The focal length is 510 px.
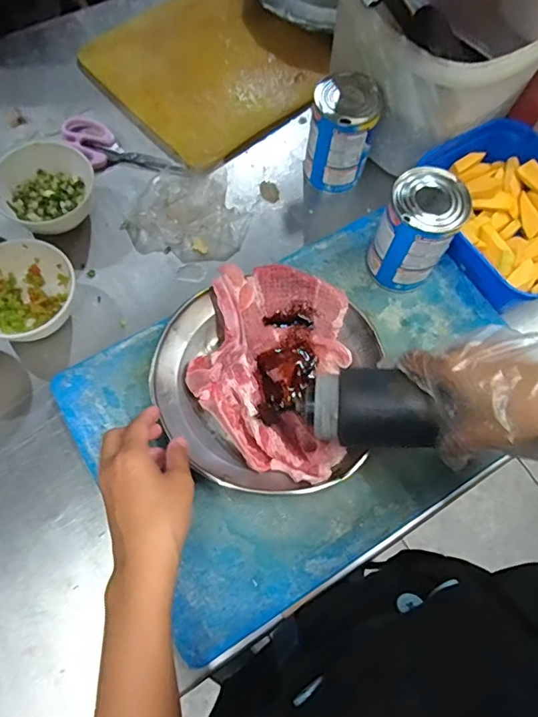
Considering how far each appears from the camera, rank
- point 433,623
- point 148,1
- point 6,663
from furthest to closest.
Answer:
point 148,1 > point 6,663 > point 433,623

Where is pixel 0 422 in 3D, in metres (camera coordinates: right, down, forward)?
(-0.269, 0.064, 0.506)

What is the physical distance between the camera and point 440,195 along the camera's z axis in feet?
1.54

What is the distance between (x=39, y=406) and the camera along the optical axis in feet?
1.68

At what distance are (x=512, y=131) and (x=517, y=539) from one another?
3.449 ft

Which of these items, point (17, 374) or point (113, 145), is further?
point (113, 145)

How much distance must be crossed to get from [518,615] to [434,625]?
0.04 m

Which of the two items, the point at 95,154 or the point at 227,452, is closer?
the point at 227,452

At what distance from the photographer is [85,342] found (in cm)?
53.9

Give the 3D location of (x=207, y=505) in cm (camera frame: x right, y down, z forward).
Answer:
(-5.6, 13.5, 46.3)

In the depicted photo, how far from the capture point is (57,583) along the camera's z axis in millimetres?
452

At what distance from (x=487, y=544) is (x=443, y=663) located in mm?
1222

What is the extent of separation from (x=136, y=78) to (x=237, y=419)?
47.2 cm

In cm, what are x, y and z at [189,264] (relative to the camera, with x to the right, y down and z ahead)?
(-9.0, -10.8, 57.7)

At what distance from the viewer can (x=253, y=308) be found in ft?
1.72

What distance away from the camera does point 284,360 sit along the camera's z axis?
0.50m

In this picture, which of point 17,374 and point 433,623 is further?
point 17,374

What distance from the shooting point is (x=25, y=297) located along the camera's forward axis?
1.769 feet

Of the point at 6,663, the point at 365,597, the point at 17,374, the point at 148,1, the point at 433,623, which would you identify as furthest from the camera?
the point at 148,1

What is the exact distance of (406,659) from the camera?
0.751 ft

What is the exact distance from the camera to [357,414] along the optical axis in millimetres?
402

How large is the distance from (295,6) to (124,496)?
2.119 ft

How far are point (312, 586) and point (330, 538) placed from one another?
0.142ft
